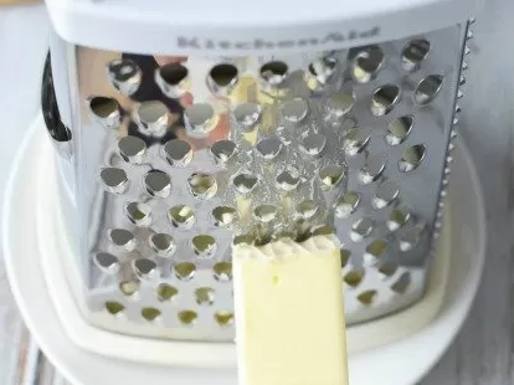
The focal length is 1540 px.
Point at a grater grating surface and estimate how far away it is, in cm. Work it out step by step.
Location: (248, 173)
Opposite edges: (62, 203), (450, 139)
Apparent span = √((450 − 62)² + (203 − 139)²) = 393 px
Real span ≈ 12.5 cm
Depth = focal length × real span ÷ apparent span = 1540 × 12.5 ÷ 393 = 49.0 cm
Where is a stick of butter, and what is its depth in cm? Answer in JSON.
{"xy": [289, 317], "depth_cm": 48.3}
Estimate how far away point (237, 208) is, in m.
0.50
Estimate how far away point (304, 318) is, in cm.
48.3
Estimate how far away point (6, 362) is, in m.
0.59
